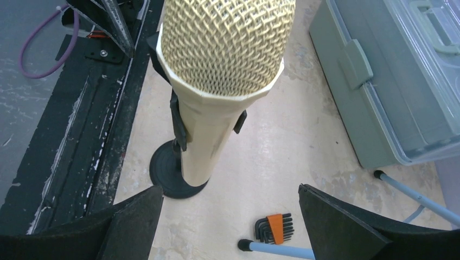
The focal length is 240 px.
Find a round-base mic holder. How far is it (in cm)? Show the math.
Location: (166, 177)
Endpoints: (156, 150), (190, 196)
Size in the image = sqrt((190 - 156)^2 + (196 - 150)^2) = 57 px
True size ≈ 10.3 cm
Depth = focal length * true size / size in the image = 240 * 10.3 / 57 = 43.4 cm
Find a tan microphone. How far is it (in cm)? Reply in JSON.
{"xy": [222, 37], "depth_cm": 6.8}
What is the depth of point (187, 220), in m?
0.40
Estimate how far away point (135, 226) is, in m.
0.10
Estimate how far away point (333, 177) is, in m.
0.50
